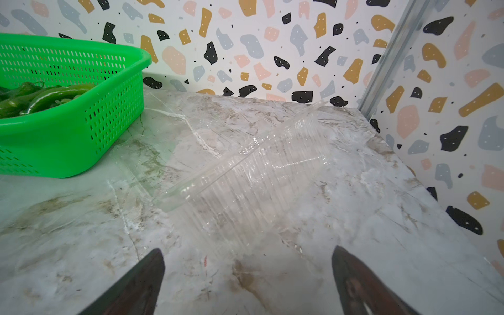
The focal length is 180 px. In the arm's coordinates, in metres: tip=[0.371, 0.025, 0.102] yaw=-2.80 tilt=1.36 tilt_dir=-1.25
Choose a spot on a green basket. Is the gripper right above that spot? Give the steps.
Green basket: at (55, 142)
Going straight down, the gripper lands at: (240, 307)
Offset right in the image: about -0.207 m
Offset up in the image: about 0.112 m
Image right, in the arm's axes = (cos(yaw), sin(yaw)) = (cos(-2.80), sin(-2.80)) = (-0.942, -0.335)
Image up, in the arm's axes = (-sin(yaw), cos(yaw)) = (0.335, -0.942)
Move = offset right * image right + offset up * image up = -0.207 * (-0.942, -0.335) + 0.112 * (0.335, -0.942) = (0.233, -0.036) m
New position = tip + move = (0.371, 0.025) + (0.233, -0.036) = (0.604, -0.011) m
Length of the move = sqrt(0.233^2 + (-0.036)^2) = 0.236 m
Lined up (within 0.02 m)? 0.236 >= 0.02, so no
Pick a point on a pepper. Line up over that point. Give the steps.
Pepper: at (48, 97)
Going straight down, the gripper lands at: (240, 307)
Offset right in the image: about -0.306 m
Offset up in the image: about 0.216 m
Image right, in the arm's axes = (cos(yaw), sin(yaw)) = (cos(-2.80), sin(-2.80)) = (-0.942, -0.335)
Image up, in the arm's axes = (-sin(yaw), cos(yaw)) = (0.335, -0.942)
Move = offset right * image right + offset up * image up = -0.306 * (-0.942, -0.335) + 0.216 * (0.335, -0.942) = (0.361, -0.101) m
New position = tip + move = (0.371, 0.025) + (0.361, -0.101) = (0.732, -0.076) m
Length of the move = sqrt(0.361^2 + (-0.101)^2) = 0.375 m
Lined up before moving (within 0.02 m)? 0.375 >= 0.02, so no
